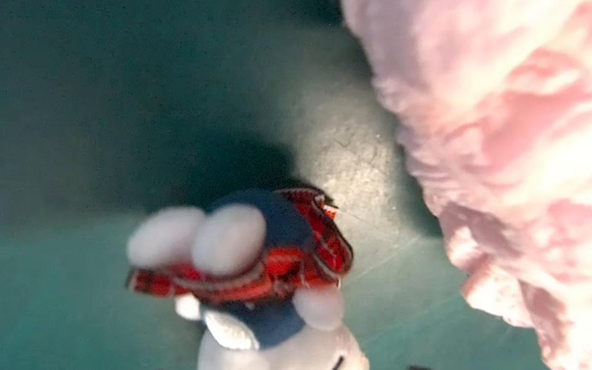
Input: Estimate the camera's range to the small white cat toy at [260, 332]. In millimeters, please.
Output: 109
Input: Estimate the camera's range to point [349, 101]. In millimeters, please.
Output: 129
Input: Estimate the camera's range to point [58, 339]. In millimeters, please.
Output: 152
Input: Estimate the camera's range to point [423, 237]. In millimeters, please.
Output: 155
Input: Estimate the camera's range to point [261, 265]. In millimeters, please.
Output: 105
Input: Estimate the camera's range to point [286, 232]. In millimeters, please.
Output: 111
